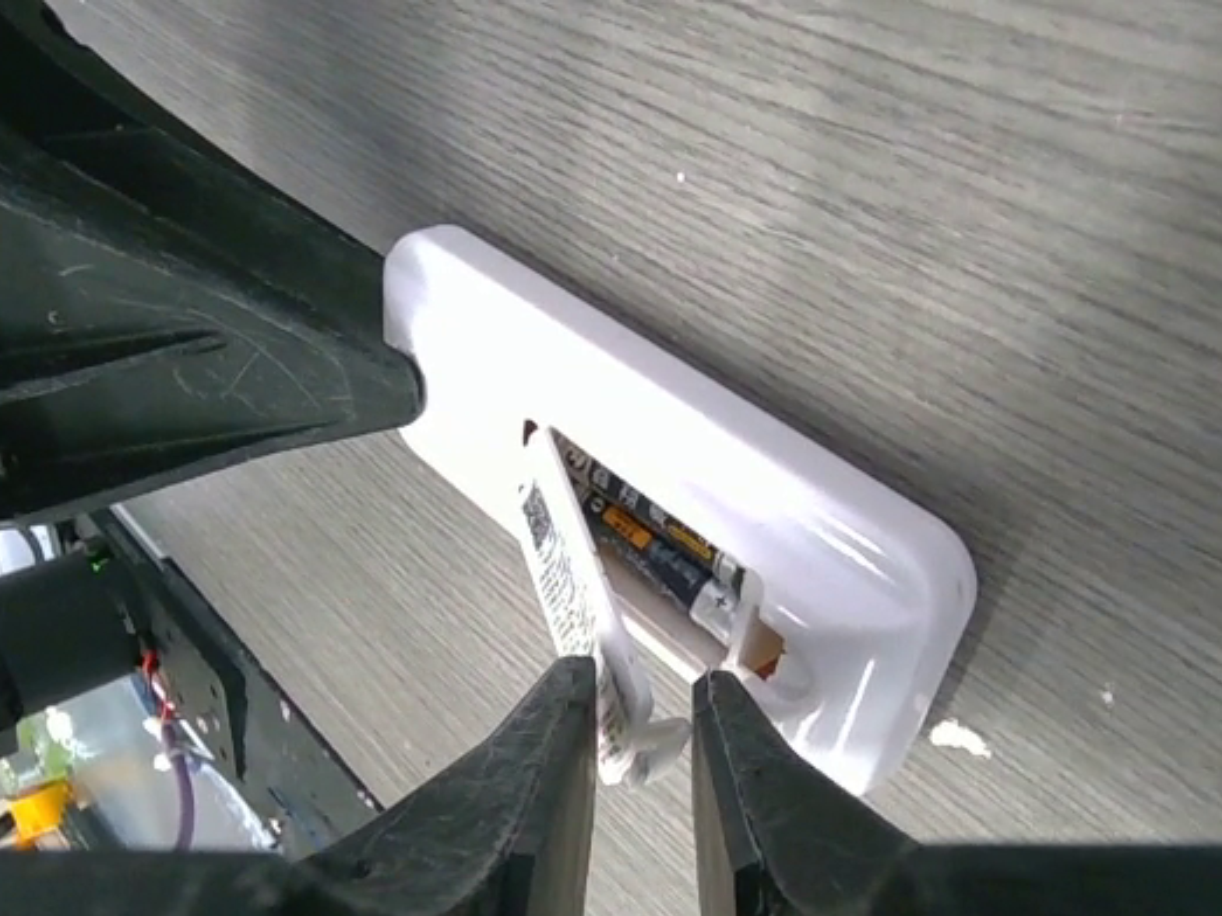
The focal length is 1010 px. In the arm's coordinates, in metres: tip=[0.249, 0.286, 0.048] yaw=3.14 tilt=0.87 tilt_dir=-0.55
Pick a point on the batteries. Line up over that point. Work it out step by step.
Batteries: at (660, 557)
Where the gripper would land: (641, 678)
Offset right in the picture ≈ -0.013 m
Offset up in the picture ≈ 0.010 m
Picture right, in the arm's axes = (cos(yaw), sin(yaw)) = (cos(3.14), sin(3.14)) = (-1.000, 0.002)
Picture up, in the arm's axes = (-sin(yaw), cos(yaw)) = (-0.002, -1.000)
Move = offset right * picture right + offset up * picture up = -0.013 * (-1.000, 0.002) + 0.010 * (-0.002, -1.000) = (0.013, -0.010) m
Goal = tip + move = (0.249, 0.286) + (0.013, -0.010) = (0.262, 0.276) m
Distance to move = sqrt(0.013^2 + (-0.010)^2) = 0.016 m
Lined up already (within 0.02 m)? 0.016 < 0.02, so yes
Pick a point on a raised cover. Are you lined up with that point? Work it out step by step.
Raised cover: at (566, 561)
Where the gripper would land: (641, 678)
Offset right in the picture ≈ -0.022 m
Offset up in the picture ≈ 0.010 m
Picture right, in the arm's axes = (cos(yaw), sin(yaw)) = (cos(3.14), sin(3.14)) = (-1.000, 0.002)
Picture up, in the arm's axes = (-sin(yaw), cos(yaw)) = (-0.002, -1.000)
Move = offset right * picture right + offset up * picture up = -0.022 * (-1.000, 0.002) + 0.010 * (-0.002, -1.000) = (0.022, -0.010) m
Goal = tip + move = (0.249, 0.286) + (0.022, -0.010) = (0.271, 0.276) m
Distance to move = sqrt(0.022^2 + (-0.010)^2) = 0.024 m
Lined up (within 0.02 m)? 0.024 >= 0.02, so no
